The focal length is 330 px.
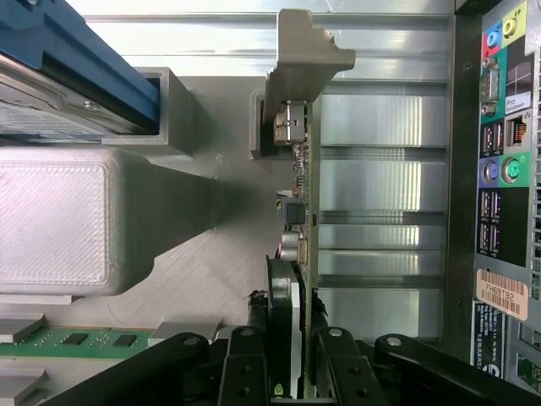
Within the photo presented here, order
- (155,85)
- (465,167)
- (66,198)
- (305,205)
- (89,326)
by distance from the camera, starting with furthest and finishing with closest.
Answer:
(89,326)
(465,167)
(155,85)
(305,205)
(66,198)

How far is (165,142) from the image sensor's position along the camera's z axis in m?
0.160

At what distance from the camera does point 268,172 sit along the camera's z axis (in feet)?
0.660

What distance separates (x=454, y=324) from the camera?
191 mm

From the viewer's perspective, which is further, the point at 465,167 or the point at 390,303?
the point at 390,303

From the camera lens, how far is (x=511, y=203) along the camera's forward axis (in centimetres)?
15.9

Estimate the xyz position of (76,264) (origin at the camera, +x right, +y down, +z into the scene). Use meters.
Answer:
(-0.036, 0.011, 0.061)

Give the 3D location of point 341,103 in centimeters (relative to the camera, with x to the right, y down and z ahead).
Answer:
(4.4, -6.3, 20.3)

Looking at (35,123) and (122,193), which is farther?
(35,123)

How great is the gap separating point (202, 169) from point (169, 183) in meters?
0.107

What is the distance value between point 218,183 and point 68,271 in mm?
143

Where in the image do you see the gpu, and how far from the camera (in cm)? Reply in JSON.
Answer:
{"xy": [298, 211], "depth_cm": 14.0}

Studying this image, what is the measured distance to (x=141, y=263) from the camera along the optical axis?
7.0 cm

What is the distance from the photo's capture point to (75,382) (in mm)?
207

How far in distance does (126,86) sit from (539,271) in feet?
0.624

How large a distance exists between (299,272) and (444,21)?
17.8cm

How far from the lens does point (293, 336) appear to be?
0.123m

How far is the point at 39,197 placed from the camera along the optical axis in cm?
6.1
